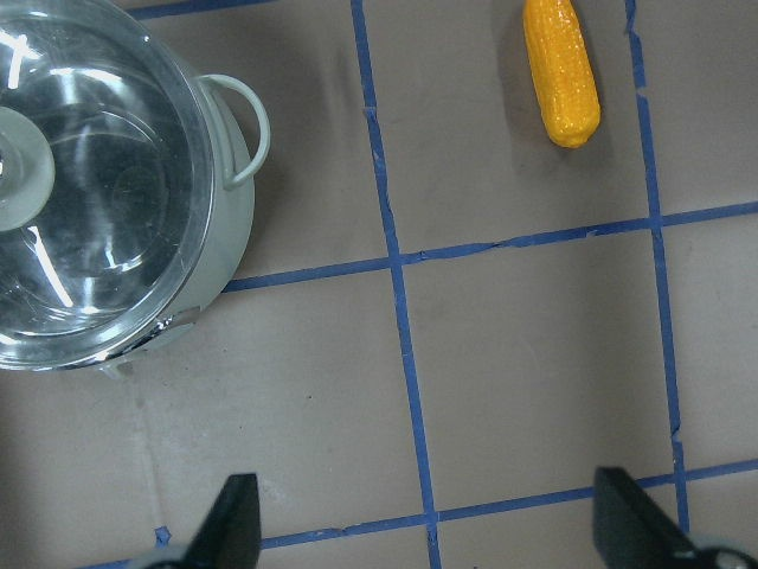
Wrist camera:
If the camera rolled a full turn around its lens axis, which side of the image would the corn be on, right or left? Right
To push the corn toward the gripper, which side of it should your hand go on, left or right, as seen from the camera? Right
